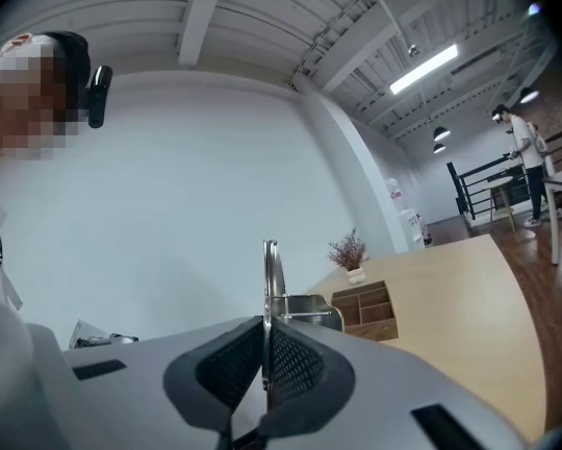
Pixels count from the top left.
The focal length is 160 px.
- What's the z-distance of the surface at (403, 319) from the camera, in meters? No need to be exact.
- roughly 0.37 m
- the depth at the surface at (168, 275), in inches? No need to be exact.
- roughly 23 in
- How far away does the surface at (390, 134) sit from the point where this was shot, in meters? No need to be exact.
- roughly 3.78 m
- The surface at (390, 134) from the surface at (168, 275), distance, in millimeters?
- roughly 5639 mm
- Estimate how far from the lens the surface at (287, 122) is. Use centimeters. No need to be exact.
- roughly 140 cm
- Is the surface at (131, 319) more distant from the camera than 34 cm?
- yes
